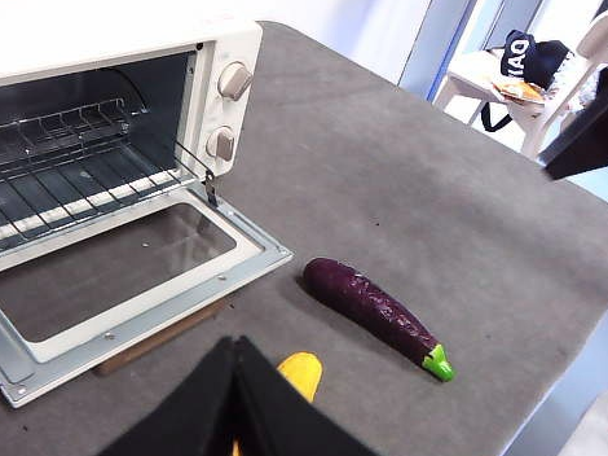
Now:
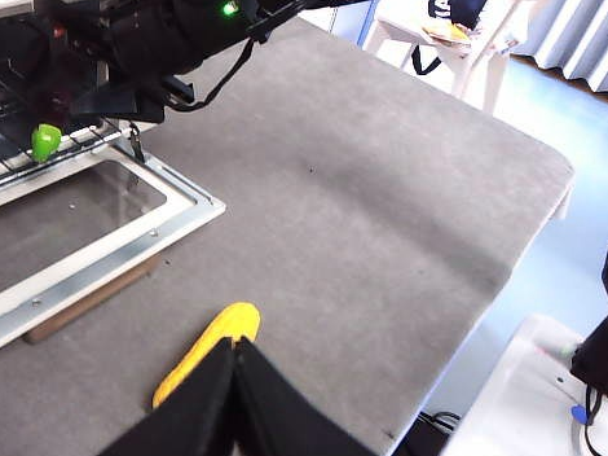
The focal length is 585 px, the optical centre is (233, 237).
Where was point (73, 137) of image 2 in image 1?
[151, 179]
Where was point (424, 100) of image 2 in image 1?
[495, 159]
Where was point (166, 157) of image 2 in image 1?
[237, 203]
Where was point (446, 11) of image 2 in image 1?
[520, 69]
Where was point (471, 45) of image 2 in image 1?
[544, 105]
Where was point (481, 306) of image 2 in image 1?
[552, 376]
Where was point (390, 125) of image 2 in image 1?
[460, 183]
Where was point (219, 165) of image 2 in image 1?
[287, 213]
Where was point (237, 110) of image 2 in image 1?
[306, 161]
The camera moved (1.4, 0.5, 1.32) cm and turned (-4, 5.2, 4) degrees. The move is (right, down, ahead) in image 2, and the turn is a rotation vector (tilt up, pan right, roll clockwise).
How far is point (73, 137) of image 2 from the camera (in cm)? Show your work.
In image 1: (151, 179)
Lens distortion: small
With the camera's turn undone = (151, 179) rotated by (4, -5.2, -4) degrees = (90, 144)
Shift in x = 90 - 73 = 17 px
Pixels from centre = 90 - 233 = -143 px
Depth = (focal length * move right - pixels from centre * move ahead) / shift = (585 * 1.4 - (-143) * 1.32) / 17 = (819 - (-188.76)) / 17 = 1007.76 / 17 = 59.3 cm
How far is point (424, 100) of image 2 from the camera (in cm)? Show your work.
In image 1: (495, 159)
Lens distortion: small
With the camera's turn undone = (495, 159) rotated by (4, -5.2, -4) degrees = (429, 105)
Shift in x = 429 - 424 = 5 px, too small to triangulate
Depth: about 91.2 cm
